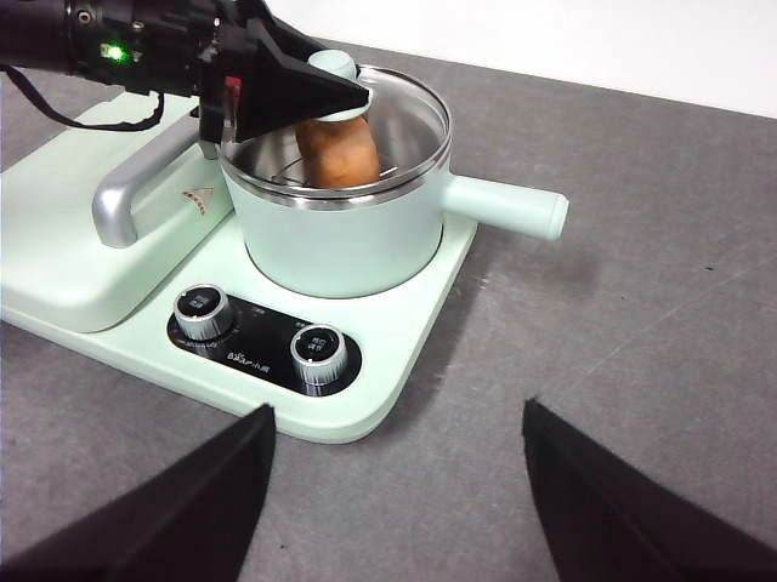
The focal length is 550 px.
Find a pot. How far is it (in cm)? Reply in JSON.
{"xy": [355, 241], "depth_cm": 34.3}
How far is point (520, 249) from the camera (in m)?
0.49
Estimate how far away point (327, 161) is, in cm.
36.5
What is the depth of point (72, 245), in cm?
36.6
